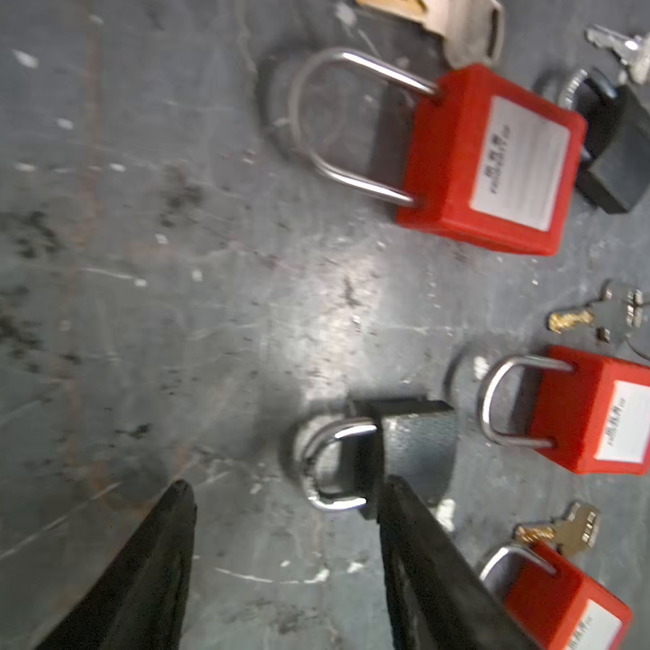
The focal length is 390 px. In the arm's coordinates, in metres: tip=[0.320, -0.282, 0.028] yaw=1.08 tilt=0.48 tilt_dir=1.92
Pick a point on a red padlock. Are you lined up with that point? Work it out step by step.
Red padlock: pixel (494, 158)
Spot straight below the gripper: (263, 468)
Error right in the picture ~ 0.058 m
Error up in the picture ~ 0.081 m
Picture right, in the arm's axes = (cos(yaw), sin(yaw)) = (cos(1.08), sin(1.08)) = (0.471, 0.882)
Picture up, in the arm's axes = (-sin(yaw), cos(yaw)) = (-0.882, 0.471)
Move = error right * picture right + error up * picture up = 0.058 * (0.471, 0.882) + 0.081 * (-0.882, 0.471) = (-0.044, 0.089) m
New position = tip + move = (0.320, -0.282) + (-0.044, 0.089) = (0.276, -0.193) m
Length of the move = sqrt((-0.044)**2 + 0.089**2) = 0.099 m
Lined up (within 0.02 m)? 0.099 >= 0.02, so no
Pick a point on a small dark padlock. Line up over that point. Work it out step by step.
Small dark padlock: pixel (624, 139)
Spot straight below the gripper: (263, 468)
Error right in the picture ~ 0.125 m
Error up in the picture ~ 0.093 m
Picture right, in the arm's axes = (cos(yaw), sin(yaw)) = (cos(1.08), sin(1.08)) = (0.471, 0.882)
Picture up, in the arm's axes = (-sin(yaw), cos(yaw)) = (-0.882, 0.471)
Move = error right * picture right + error up * picture up = 0.125 * (0.471, 0.882) + 0.093 * (-0.882, 0.471) = (-0.023, 0.154) m
New position = tip + move = (0.320, -0.282) + (-0.023, 0.154) = (0.297, -0.128) m
Length of the move = sqrt((-0.023)**2 + 0.154**2) = 0.156 m
Lined up to begin with (within 0.02 m)? 0.156 >= 0.02, so no
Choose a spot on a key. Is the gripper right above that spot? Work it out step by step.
Key: pixel (463, 17)
Spot straight below the gripper: (263, 468)
Error right in the picture ~ 0.061 m
Error up in the picture ~ 0.122 m
Picture right, in the arm's axes = (cos(yaw), sin(yaw)) = (cos(1.08), sin(1.08)) = (0.471, 0.882)
Picture up, in the arm's axes = (-sin(yaw), cos(yaw)) = (-0.882, 0.471)
Move = error right * picture right + error up * picture up = 0.061 * (0.471, 0.882) + 0.122 * (-0.882, 0.471) = (-0.079, 0.111) m
New position = tip + move = (0.320, -0.282) + (-0.079, 0.111) = (0.241, -0.171) m
Length of the move = sqrt((-0.079)**2 + 0.111**2) = 0.136 m
Lined up (within 0.02 m)? 0.136 >= 0.02, so no
